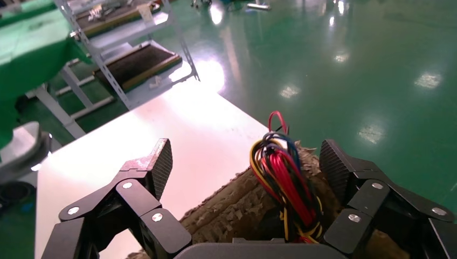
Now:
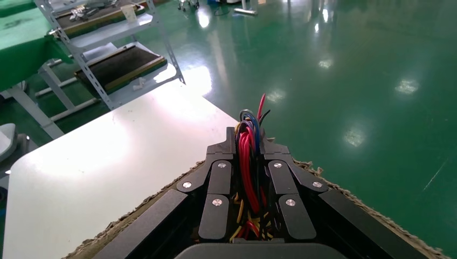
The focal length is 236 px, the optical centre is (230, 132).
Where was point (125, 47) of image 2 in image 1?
[140, 46]
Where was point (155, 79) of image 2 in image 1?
[170, 77]
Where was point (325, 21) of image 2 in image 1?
[341, 14]
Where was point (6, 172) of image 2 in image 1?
[32, 168]
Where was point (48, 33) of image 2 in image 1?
[69, 34]
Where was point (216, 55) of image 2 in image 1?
[229, 51]
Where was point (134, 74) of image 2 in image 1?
[150, 73]
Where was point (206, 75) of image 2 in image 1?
[219, 72]
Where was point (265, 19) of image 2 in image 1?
[279, 13]
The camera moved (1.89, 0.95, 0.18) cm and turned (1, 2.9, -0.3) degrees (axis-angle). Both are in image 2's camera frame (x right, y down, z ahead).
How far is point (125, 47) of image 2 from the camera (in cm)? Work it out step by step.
In image 1: (140, 46)
Lens distortion: small
Without the rotation = (140, 46) rotated by (-1, -2.9, 0.3) degrees = (127, 48)
Parallax in x = 127 - 125 = 2 px, too small to triangulate
Estimated depth ~ 202.7 cm
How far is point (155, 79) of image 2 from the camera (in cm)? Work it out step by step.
In image 1: (170, 77)
Lens distortion: small
Without the rotation = (170, 77) rotated by (-1, -2.9, 0.3) degrees = (158, 80)
Parallax in x = 158 - 155 = 3 px, too small to triangulate
Estimated depth ~ 161.1 cm
